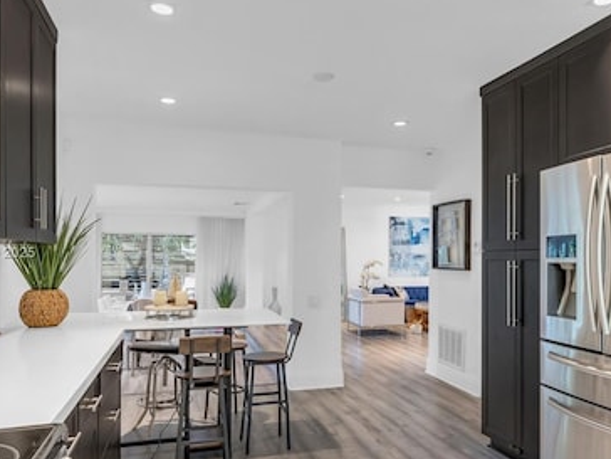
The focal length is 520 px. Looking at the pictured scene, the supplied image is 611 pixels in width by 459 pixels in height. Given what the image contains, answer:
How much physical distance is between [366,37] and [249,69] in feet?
3.15

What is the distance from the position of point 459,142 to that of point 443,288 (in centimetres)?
169

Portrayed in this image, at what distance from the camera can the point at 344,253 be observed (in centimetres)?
1128

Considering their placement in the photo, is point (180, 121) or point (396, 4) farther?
point (180, 121)

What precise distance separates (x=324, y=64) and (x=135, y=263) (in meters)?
9.50

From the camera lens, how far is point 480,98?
13.2 feet

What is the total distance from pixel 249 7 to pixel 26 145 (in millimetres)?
1277

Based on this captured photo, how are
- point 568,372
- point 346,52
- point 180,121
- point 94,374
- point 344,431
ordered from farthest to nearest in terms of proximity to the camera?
point 180,121 → point 344,431 → point 346,52 → point 568,372 → point 94,374

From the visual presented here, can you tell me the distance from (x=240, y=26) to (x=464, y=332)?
3921 mm

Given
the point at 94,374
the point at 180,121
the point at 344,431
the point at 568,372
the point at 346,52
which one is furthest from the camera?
the point at 180,121

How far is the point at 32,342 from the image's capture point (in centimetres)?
283

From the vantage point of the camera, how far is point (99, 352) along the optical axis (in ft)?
8.24

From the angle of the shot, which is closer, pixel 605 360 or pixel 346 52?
pixel 605 360

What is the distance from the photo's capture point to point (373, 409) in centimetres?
475

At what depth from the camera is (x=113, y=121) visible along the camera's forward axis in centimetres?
525

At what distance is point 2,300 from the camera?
4541mm

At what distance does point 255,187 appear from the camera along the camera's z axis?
559 centimetres

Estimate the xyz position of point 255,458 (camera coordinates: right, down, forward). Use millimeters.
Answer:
(-340, 1618, 3653)

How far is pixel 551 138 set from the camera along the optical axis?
3091 millimetres

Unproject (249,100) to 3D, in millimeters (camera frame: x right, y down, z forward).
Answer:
(-444, -1058, 4402)

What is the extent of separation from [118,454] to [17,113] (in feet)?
6.37

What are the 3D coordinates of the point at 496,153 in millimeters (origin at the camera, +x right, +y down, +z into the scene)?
(1380, -543, 3650)

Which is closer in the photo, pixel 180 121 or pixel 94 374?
pixel 94 374
